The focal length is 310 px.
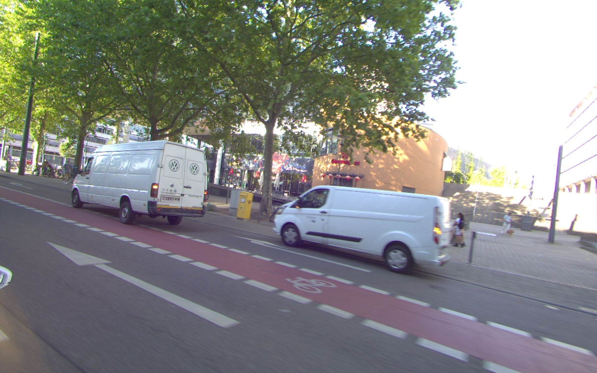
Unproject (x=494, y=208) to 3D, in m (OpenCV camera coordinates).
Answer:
(25.49, 1.73, 40.20)

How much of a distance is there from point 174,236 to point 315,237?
3.98 meters

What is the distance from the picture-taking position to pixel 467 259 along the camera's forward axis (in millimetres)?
11092

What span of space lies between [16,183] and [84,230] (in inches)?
735

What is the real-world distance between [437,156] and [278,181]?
22531 mm

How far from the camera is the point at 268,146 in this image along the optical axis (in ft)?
59.6

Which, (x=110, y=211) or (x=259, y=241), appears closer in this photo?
(x=259, y=241)

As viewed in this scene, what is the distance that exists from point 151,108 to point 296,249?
19.5 meters

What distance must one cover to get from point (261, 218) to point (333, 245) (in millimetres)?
8139

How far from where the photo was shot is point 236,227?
1259 cm

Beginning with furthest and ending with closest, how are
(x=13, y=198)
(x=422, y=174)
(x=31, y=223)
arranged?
(x=422, y=174), (x=13, y=198), (x=31, y=223)

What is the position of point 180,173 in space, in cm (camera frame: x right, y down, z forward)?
(-354, -62, 910)

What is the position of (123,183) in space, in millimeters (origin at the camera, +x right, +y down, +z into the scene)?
(-5615, -349, 9748)

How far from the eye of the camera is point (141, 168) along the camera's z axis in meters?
9.24

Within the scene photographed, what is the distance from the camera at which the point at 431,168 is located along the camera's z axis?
41.1 metres

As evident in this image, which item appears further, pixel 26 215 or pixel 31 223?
pixel 26 215

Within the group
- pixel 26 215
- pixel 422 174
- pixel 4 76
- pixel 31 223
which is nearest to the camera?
pixel 31 223

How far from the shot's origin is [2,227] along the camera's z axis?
6969 millimetres

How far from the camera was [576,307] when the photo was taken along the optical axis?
6863mm

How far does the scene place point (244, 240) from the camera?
9.66 metres

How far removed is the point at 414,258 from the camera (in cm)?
746

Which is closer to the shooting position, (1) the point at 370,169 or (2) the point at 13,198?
(2) the point at 13,198

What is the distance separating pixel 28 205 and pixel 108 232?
6056 mm
